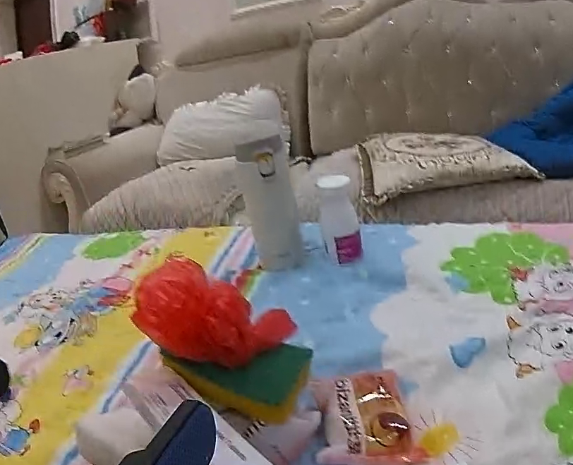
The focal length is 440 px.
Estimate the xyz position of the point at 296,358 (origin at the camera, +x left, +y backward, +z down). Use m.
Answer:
(-0.005, -0.299, 0.088)

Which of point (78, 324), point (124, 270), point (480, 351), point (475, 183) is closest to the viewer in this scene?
point (480, 351)

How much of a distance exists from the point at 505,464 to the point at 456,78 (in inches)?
57.28

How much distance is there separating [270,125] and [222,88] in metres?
0.36

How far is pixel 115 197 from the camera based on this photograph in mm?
1588

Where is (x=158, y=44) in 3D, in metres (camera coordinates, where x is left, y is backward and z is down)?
(0.760, -2.214, -1.042)

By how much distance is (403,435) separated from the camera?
0.26 metres

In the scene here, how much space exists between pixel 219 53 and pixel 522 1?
53.12 inches

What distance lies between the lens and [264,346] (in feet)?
0.99

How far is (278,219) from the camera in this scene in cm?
53.1

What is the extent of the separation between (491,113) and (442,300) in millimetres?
1235

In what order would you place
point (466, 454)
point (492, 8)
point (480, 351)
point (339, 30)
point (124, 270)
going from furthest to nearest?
1. point (339, 30)
2. point (492, 8)
3. point (124, 270)
4. point (480, 351)
5. point (466, 454)

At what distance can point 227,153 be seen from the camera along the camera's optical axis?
1.81 m

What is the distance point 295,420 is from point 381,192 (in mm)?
851

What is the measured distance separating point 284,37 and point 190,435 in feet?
6.36

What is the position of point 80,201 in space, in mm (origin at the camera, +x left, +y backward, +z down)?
(866, -1667, -146)

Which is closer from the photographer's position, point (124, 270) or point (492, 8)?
point (124, 270)

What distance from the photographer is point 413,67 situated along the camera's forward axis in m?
1.48

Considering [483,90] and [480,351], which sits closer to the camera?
[480,351]

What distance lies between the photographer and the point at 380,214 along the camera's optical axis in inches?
42.77

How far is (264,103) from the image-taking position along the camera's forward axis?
1.81m

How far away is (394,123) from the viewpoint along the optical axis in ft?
5.17

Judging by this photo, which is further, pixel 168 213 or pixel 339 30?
pixel 339 30
